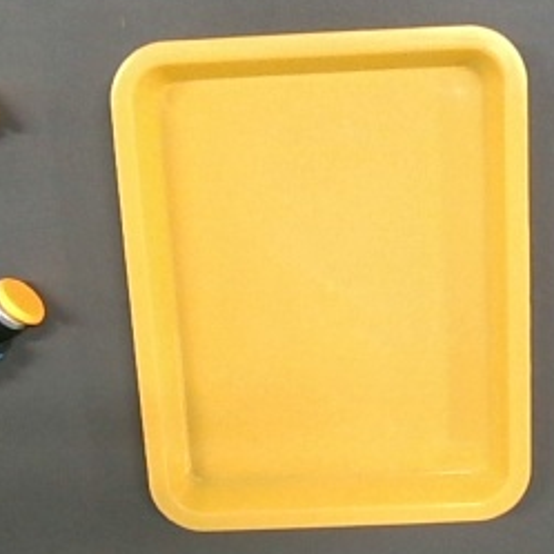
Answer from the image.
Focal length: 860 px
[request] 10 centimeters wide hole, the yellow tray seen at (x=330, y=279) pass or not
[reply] No.
